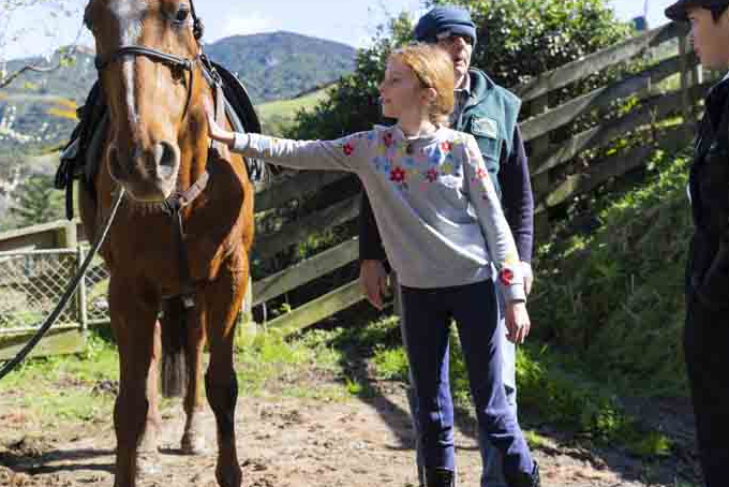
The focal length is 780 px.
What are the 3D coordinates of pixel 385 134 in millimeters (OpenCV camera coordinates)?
(75, -395, 2822)

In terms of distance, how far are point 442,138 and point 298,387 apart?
381 cm

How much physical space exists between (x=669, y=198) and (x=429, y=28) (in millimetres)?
4141

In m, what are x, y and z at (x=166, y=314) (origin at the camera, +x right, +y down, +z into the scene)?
(-1.22, 0.44, 4.81)

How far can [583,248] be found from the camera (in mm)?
7100

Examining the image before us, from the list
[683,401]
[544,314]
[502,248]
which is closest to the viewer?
[502,248]

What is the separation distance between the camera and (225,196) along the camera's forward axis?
3.46m

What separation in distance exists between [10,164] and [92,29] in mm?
20927

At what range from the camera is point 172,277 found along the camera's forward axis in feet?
11.1

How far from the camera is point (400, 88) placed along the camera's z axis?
269 centimetres

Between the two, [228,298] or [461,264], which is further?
[228,298]

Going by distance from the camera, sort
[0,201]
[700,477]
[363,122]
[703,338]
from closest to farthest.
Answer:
[703,338] → [700,477] → [363,122] → [0,201]

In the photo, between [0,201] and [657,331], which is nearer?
[657,331]

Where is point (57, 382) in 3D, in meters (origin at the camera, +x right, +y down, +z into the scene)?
(-2.59, 1.17, 6.60)

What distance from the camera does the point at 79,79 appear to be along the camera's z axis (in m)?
7.61

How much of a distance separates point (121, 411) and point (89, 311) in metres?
4.85

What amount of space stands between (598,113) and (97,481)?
631cm

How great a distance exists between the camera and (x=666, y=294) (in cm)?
595

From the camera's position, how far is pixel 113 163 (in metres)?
2.52

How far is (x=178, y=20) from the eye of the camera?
2.84 metres

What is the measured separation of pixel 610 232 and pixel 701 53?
492 centimetres

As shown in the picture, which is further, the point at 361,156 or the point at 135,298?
the point at 135,298

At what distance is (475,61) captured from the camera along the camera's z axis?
28.0 ft
